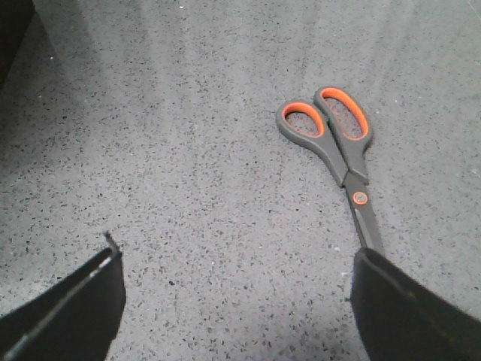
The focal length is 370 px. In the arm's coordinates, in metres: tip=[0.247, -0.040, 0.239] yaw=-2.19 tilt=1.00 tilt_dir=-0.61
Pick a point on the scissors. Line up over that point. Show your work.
Scissors: pixel (341, 150)
Where the gripper would land: (249, 356)
Gap right in the picture ≈ 0.081 m
Gap up in the picture ≈ 0.150 m
Picture right, in the arm's axes = (cos(yaw), sin(yaw)) = (cos(-2.19), sin(-2.19)) = (-0.580, -0.814)
Picture up, in the arm's axes = (-sin(yaw), cos(yaw)) = (0.814, -0.580)
Move = gap right · picture right + gap up · picture up = 0.081 · (-0.580, -0.814) + 0.150 · (0.814, -0.580) = (0.075, -0.153) m
Target = tip + move = (0.247, -0.040) + (0.075, -0.153) = (0.322, -0.193) m
Length of the move = √(0.075² + (-0.153)²) = 0.170 m
Lined up before moving (within 0.02 m)? 0.170 ≥ 0.02, so no
